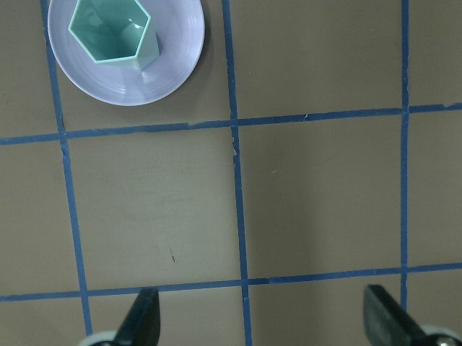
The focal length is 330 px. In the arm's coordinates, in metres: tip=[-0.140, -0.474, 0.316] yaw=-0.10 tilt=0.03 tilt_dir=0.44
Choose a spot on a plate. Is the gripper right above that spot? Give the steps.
Plate: at (178, 18)
Going straight down, the gripper lands at: (238, 191)
Error right in the picture ≈ -0.076 m
Error up in the picture ≈ 0.238 m
Picture right, in the arm's axes = (cos(yaw), sin(yaw)) = (cos(-0.10), sin(-0.10)) = (0.995, -0.100)
Picture up, in the arm's axes = (-sin(yaw), cos(yaw)) = (0.100, 0.995)
Move = error right · picture right + error up · picture up = -0.076 · (0.995, -0.100) + 0.238 · (0.100, 0.995) = (-0.052, 0.244) m
Goal = tip + move = (-0.140, -0.474) + (-0.052, 0.244) = (-0.192, -0.230) m
Distance to move = √((-0.052)² + 0.244²) = 0.249 m
Lined up (within 0.02 m)? 0.249 ≥ 0.02, so no
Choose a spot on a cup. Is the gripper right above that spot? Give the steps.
Cup: at (114, 30)
Going straight down, the gripper lands at: (238, 191)
Error right in the picture ≈ -0.159 m
Error up in the picture ≈ 0.219 m
Picture right, in the arm's axes = (cos(yaw), sin(yaw)) = (cos(-0.10), sin(-0.10)) = (0.995, -0.100)
Picture up, in the arm's axes = (-sin(yaw), cos(yaw)) = (0.100, 0.995)
Move = error right · picture right + error up · picture up = -0.159 · (0.995, -0.100) + 0.219 · (0.100, 0.995) = (-0.136, 0.234) m
Goal = tip + move = (-0.140, -0.474) + (-0.136, 0.234) = (-0.276, -0.240) m
Distance to move = √((-0.136)² + 0.234²) = 0.271 m
Lined up (within 0.02 m)? 0.271 ≥ 0.02, so no
